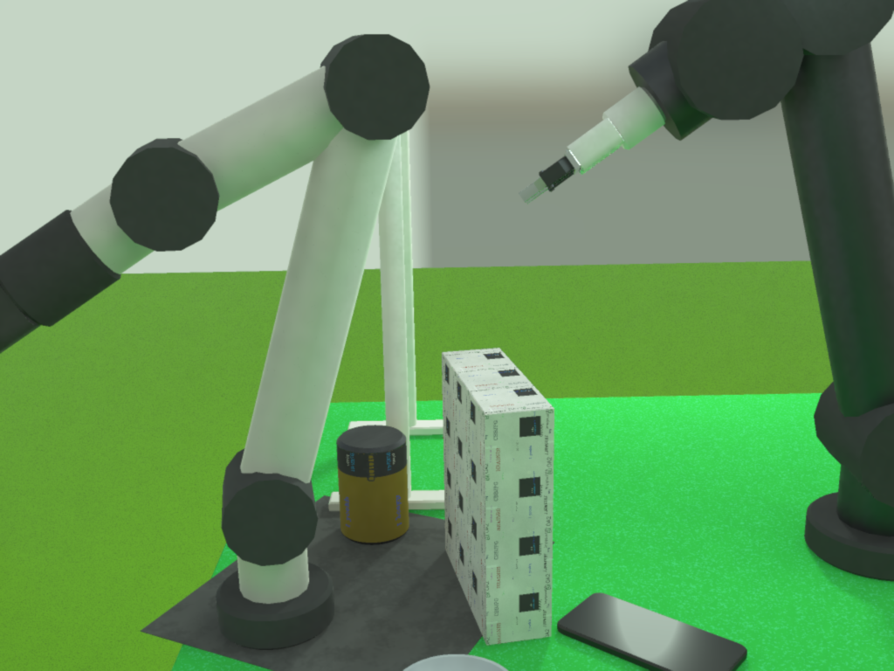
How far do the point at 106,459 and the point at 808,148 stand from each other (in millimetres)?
2495

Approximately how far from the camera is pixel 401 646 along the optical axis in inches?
34.39

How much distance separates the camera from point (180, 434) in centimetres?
311.4

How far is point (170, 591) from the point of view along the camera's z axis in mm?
2205

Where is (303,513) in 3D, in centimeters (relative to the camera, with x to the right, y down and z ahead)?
(-12.2, 15.1, 84.8)

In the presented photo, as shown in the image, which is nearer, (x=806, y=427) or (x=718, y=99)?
(x=718, y=99)

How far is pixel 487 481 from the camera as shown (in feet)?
2.719

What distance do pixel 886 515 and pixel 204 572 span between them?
66.12 inches

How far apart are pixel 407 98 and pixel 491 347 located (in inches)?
126.29

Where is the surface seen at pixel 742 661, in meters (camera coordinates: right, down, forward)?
(0.249, 0.275, 0.839)

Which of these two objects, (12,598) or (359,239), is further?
(12,598)

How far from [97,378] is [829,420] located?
10.306 ft

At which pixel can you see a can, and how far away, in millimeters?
(373, 484), 1029 millimeters

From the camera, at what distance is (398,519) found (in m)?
1.053

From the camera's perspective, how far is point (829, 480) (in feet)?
3.900

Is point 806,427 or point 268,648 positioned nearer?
point 268,648

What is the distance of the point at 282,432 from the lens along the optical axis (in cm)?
84.0

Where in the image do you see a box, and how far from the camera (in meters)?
[498,493], 0.834 meters

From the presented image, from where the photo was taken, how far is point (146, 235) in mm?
763
